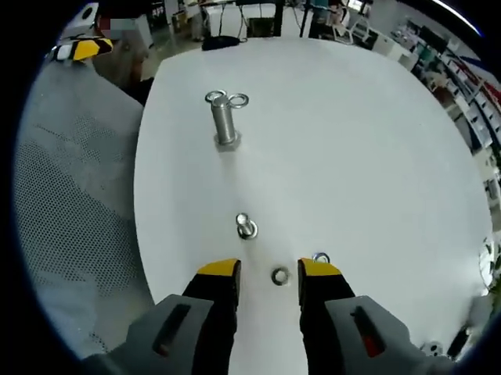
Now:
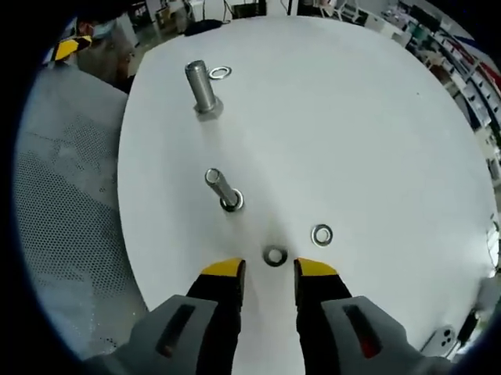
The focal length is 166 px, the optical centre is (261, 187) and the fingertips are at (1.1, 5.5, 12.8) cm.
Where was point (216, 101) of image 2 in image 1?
[235, 135]
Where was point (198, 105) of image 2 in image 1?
[218, 137]
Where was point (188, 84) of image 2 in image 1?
[211, 116]
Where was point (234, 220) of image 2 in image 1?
[248, 246]
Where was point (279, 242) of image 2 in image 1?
[284, 264]
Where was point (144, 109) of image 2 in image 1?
[161, 127]
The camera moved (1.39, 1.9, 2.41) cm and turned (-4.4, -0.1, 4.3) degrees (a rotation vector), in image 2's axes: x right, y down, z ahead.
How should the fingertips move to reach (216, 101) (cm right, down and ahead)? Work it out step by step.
In image 1: (235, 135)
Lens distortion: too large to triangulate
Estimated depth ≈ 16.0 cm
Right of the camera ≈ -5.0 cm
Down from the camera ≈ -9.4 cm
From the fingertips = (right, down, depth) - fingertips = (-5.0, -9.4, 16.0) - (1.1, 5.5, 12.8) = (-6.1, -14.9, 3.2) cm
Between the fingers? no
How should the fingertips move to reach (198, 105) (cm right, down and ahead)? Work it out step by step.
In image 1: (218, 137)
Lens distortion: too large to triangulate
Estimated depth ≈ 15.6 cm
Right of the camera ≈ -6.9 cm
Down from the camera ≈ -9.0 cm
From the fingertips = (right, down, depth) - fingertips = (-6.9, -9.0, 15.6) - (1.1, 5.5, 12.8) = (-8.0, -14.5, 2.8) cm
Between the fingers? no
